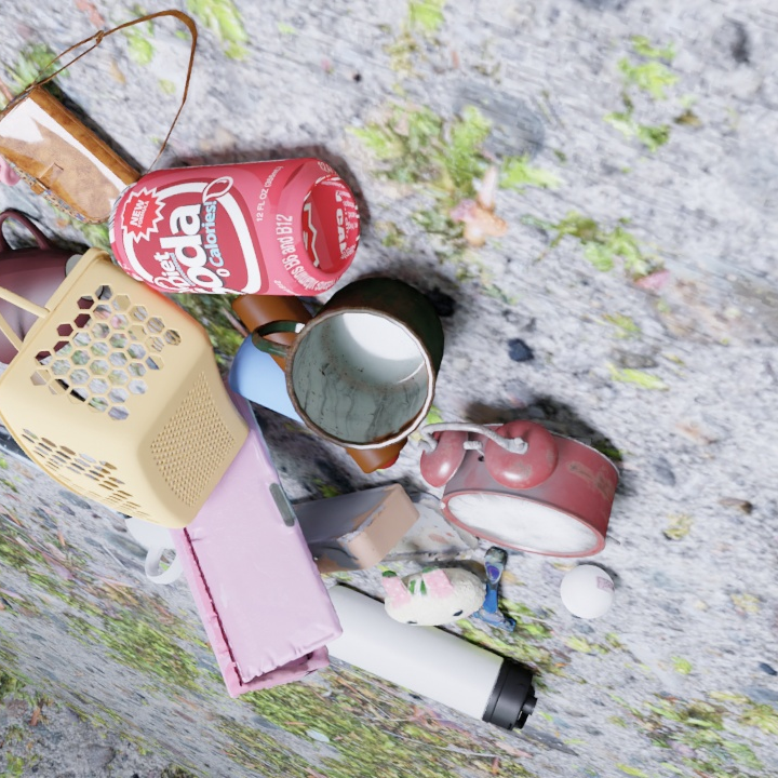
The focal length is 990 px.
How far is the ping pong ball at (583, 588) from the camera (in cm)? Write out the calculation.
Edges: (586, 563), (586, 619)
Physical size across the view ≈ 4.2 cm
Apparent size = 619 - 563 = 56 px
Distance from the camera = focal length × physical size / apparent size = 990 × 4.2 / 56 = 74.2 cm
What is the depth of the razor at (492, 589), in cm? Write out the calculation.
Edges: (506, 550), (491, 627)
Physical size across the view ≈ 6.7 cm
Apparent size = √((506 - 491)² + (627 - 550)²) = 78 px
Distance from the camera = focal length × physical size / apparent size = 990 × 6.7 / 78 = 85.0 cm
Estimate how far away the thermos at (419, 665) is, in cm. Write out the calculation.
Edges: (336, 612), (536, 701)
Physical size across the view ≈ 22.2 cm
Apparent size = √((536 - 336)² + (701 - 612)²) = 219 px
Distance from the camera = focal length × physical size / apparent size = 990 × 22.2 / 219 = 100.4 cm
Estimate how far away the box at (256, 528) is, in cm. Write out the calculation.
Edges: (231, 393), (326, 644)
Physical size across the view ≈ 20.6 cm
Apparent size = √((326 - 231)² + (644 - 393)²) = 268 px
Distance from the camera = focal length × physical size / apparent size = 990 × 20.6 / 268 = 76.1 cm
